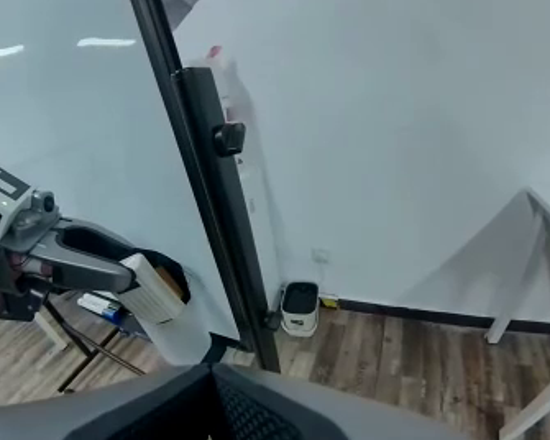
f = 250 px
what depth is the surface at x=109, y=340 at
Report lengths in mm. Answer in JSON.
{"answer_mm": 1254}
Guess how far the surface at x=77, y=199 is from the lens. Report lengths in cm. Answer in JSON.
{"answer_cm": 29.1}
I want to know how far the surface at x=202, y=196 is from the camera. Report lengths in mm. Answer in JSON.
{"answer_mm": 214}
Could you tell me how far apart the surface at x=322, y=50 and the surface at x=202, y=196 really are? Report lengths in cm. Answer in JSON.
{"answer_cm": 94.1}
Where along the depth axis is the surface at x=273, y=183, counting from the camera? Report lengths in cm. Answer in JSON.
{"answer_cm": 117.6}
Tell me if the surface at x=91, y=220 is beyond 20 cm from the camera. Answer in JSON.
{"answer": true}
